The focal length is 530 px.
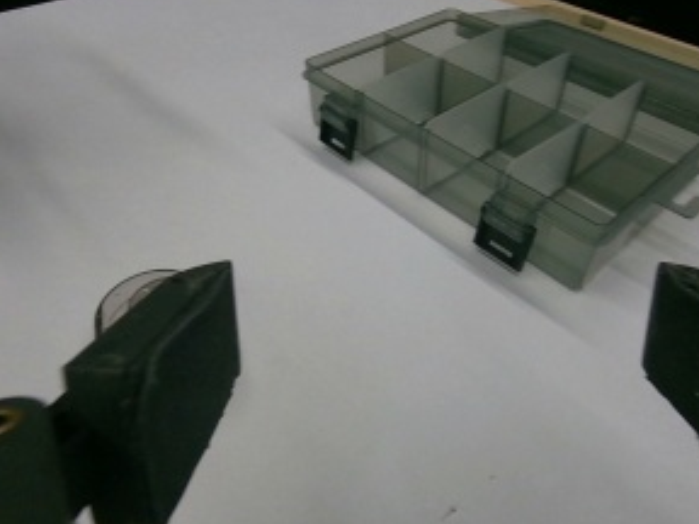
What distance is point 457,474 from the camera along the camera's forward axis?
17.6 centimetres

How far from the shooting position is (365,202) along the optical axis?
278mm

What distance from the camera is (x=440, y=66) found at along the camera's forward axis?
1.000 ft

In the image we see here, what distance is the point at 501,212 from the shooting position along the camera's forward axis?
0.745ft

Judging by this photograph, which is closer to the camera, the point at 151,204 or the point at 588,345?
the point at 588,345

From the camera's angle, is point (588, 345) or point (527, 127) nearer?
point (588, 345)

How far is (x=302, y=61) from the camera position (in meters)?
0.393

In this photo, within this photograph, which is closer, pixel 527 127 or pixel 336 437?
pixel 336 437

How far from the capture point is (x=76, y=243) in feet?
0.860

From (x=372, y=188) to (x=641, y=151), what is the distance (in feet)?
0.442

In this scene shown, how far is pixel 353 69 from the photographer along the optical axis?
1.070 ft

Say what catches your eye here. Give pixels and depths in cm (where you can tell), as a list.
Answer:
- case (129,297)
- box (525,124): 27.9 cm

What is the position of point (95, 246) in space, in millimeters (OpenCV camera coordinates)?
(-120, -8, 261)

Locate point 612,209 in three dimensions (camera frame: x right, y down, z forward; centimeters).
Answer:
(13.6, -2.7, 26.0)

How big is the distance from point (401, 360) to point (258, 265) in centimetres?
8.2

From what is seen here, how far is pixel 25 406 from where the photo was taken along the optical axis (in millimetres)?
63

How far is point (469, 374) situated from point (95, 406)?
0.160 meters

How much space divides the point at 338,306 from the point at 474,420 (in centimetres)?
7.4
